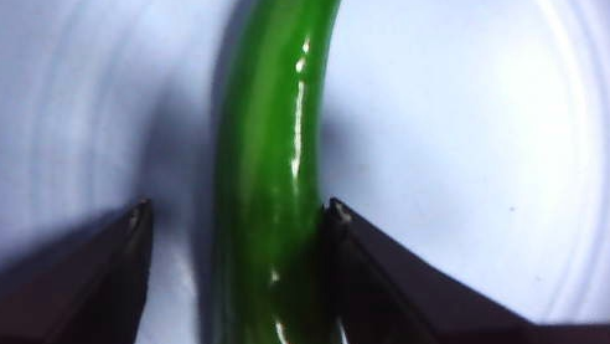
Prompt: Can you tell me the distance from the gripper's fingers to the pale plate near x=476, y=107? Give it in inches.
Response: 3.7in

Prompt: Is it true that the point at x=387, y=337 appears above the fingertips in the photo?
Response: no

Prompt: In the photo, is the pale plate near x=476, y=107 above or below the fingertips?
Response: above

